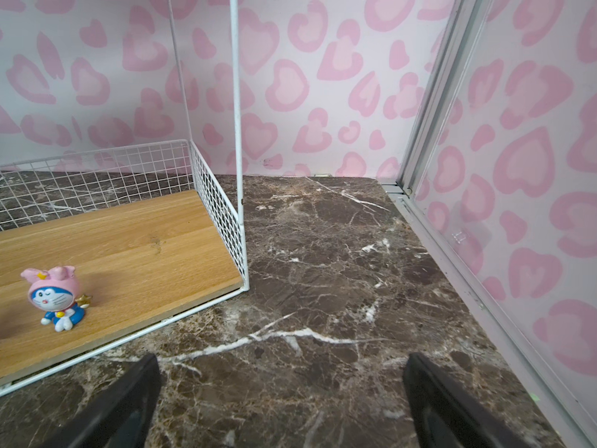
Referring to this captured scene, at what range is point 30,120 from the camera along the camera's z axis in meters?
0.387

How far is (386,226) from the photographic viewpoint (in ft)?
1.183

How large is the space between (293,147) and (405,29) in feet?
0.766

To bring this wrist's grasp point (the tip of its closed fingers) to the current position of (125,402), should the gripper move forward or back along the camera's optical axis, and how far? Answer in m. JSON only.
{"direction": "back", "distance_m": 0.024}

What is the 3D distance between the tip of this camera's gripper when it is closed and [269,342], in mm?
129

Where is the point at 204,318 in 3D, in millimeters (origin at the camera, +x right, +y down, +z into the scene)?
(-87, 81, 225)

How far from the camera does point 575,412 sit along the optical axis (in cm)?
24.0

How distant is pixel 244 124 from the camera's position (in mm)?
435

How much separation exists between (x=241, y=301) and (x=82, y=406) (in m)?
0.131

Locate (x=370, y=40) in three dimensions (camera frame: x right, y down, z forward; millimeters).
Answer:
(108, -260, 390)

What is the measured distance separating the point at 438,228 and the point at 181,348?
16.70 inches

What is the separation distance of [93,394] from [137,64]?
40.9 cm

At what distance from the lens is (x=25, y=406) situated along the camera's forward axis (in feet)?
0.522

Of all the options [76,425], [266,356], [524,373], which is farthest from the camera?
[524,373]

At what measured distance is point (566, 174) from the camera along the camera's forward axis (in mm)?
271

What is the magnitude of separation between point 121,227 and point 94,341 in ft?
0.460

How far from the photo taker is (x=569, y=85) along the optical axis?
10.67 inches

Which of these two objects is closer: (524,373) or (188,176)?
(524,373)

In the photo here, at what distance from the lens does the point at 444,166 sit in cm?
43.8

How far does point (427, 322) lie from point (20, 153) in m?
0.668

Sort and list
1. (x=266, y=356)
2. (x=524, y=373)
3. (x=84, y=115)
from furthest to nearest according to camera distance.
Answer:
(x=84, y=115) → (x=524, y=373) → (x=266, y=356)

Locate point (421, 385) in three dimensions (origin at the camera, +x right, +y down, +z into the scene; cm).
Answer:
(4.2, 5.1, 8.9)

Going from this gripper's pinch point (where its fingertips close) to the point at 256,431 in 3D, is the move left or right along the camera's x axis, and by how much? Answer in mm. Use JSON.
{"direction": "left", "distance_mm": 23}

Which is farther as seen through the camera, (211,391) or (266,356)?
(266,356)

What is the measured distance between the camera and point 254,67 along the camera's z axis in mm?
390

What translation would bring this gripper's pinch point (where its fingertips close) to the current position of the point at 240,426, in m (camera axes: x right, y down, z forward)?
(-0.034, 0.077, 0.072)

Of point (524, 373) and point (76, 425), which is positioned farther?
point (524, 373)
